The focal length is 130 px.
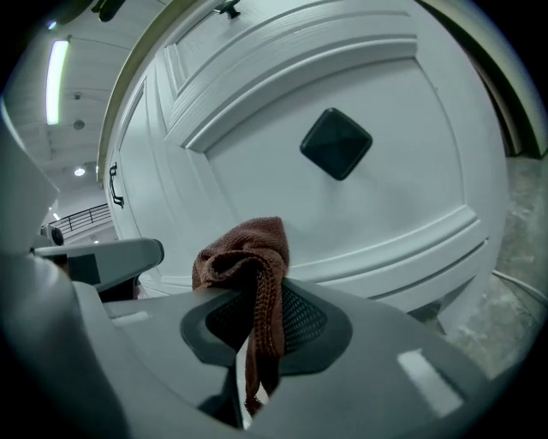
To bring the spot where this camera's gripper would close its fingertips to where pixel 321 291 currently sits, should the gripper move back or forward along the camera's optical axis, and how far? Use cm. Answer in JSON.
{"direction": "back", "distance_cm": 3.0}

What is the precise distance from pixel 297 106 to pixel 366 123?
46 mm

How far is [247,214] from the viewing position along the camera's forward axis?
10.7cm

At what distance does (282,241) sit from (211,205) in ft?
0.23

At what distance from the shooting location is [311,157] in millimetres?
65

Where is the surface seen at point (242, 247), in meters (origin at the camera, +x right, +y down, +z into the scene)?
(-0.026, 0.027, 0.104)

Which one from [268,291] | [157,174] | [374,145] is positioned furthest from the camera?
[157,174]

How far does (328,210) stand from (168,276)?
33.0cm

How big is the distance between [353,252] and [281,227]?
2.40 inches

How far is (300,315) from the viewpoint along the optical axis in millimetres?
72

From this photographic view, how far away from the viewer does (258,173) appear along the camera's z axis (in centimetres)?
9.4

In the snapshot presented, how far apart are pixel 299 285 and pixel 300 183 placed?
7.5 cm

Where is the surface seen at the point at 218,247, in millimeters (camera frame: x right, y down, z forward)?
(-48, 28, 107)

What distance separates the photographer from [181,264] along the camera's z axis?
177 millimetres

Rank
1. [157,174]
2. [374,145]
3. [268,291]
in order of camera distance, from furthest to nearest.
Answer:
[157,174], [268,291], [374,145]

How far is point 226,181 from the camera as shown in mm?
104

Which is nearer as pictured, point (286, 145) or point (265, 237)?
point (286, 145)

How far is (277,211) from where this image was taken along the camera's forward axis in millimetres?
98

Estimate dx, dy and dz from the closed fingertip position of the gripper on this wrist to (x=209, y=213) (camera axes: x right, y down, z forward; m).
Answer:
(-0.053, -0.054, 0.007)

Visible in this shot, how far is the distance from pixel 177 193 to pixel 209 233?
0.196 ft

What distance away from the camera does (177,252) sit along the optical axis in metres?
0.17

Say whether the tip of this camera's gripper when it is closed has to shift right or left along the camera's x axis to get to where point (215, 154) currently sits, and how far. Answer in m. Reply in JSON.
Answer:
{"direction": "left", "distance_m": 0.043}

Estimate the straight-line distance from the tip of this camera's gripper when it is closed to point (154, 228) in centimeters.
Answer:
21.8

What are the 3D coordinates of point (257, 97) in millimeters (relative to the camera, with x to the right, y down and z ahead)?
(-12, -85, 73)

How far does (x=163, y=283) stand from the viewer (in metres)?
0.23

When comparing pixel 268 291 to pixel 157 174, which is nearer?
pixel 268 291
